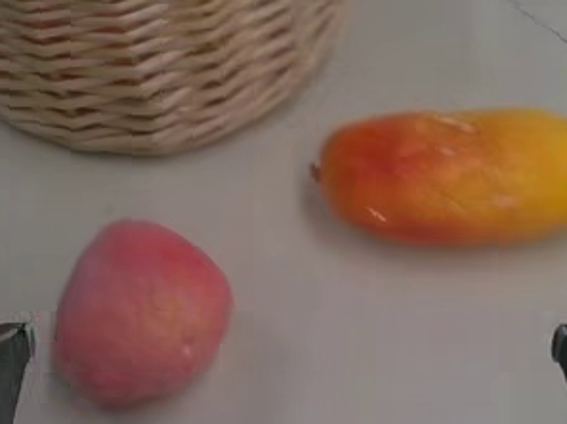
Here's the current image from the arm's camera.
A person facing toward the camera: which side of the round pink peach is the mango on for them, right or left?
left
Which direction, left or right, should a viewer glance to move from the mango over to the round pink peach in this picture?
left
